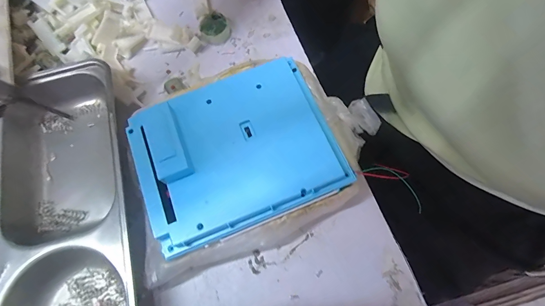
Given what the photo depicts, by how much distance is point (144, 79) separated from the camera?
1.119 feet

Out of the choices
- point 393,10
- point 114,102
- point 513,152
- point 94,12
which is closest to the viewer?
point 513,152

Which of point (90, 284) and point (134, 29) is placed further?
point (134, 29)

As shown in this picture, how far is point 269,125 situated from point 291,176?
0.048 m

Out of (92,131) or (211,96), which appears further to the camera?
(92,131)

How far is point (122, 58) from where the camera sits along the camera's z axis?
35.2cm

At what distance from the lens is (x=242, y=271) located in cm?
27.3

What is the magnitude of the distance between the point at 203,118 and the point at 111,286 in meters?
0.165

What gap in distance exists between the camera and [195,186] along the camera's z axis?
0.783 feet

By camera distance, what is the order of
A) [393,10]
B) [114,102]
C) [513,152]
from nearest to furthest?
1. [513,152]
2. [393,10]
3. [114,102]

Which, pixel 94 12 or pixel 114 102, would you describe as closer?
pixel 114 102

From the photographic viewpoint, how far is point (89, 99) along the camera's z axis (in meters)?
0.325

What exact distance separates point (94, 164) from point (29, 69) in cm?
13.1

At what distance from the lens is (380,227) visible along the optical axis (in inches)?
11.13

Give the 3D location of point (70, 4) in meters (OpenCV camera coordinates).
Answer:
(-0.229, -0.169, 0.351)

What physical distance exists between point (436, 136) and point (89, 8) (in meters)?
0.383

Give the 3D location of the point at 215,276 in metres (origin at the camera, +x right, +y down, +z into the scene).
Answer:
(-0.050, 0.109, 0.273)

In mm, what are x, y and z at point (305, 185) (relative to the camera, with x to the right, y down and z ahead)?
(25, 25, 235)

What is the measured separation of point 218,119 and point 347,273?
0.568 feet

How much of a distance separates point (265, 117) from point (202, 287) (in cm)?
15.8

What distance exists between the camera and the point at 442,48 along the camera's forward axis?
8.24 inches

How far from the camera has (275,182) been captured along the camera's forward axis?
0.239 metres

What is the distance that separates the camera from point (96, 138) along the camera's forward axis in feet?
1.034
